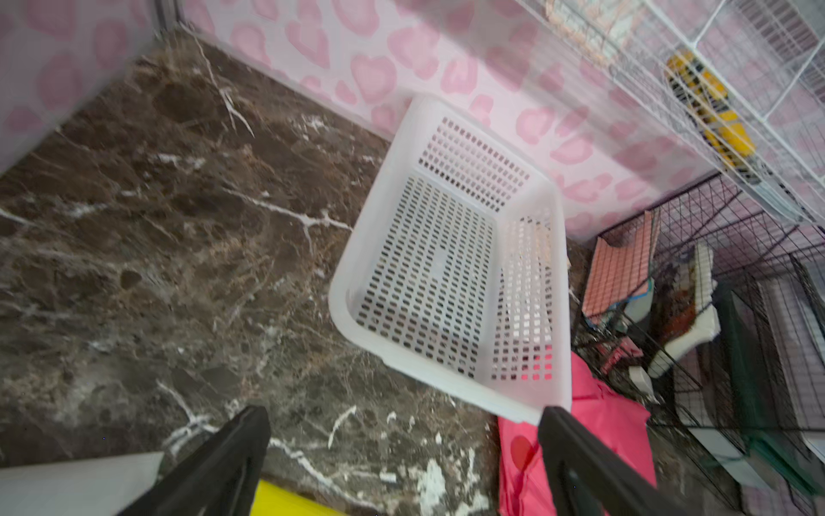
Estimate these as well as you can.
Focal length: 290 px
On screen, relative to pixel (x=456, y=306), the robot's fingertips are lower.
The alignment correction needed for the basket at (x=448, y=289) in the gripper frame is 6.2 centimetres right and 13.6 centimetres down.
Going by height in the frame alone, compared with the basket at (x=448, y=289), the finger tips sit lower.
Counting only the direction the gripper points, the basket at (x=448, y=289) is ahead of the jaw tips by 28.4 centimetres.
